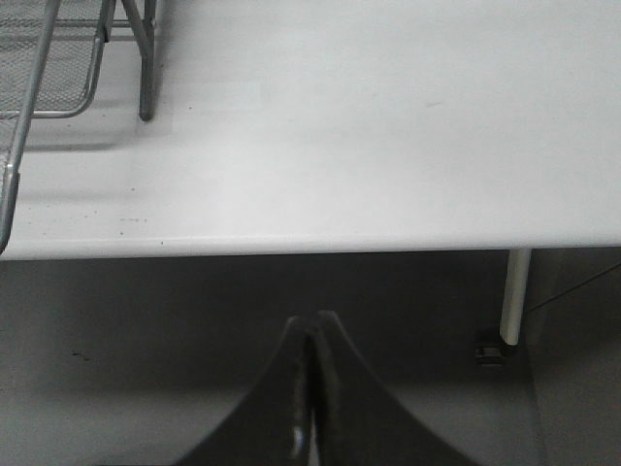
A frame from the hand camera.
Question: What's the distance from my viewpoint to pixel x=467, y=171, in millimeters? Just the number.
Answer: 385

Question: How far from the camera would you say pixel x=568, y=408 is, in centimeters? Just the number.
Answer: 79.5

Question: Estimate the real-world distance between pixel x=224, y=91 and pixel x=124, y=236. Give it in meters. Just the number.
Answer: 0.150

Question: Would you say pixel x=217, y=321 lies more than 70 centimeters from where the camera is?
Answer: yep

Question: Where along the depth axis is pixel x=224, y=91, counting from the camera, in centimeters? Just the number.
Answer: 41.8

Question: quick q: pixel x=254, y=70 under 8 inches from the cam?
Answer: nope

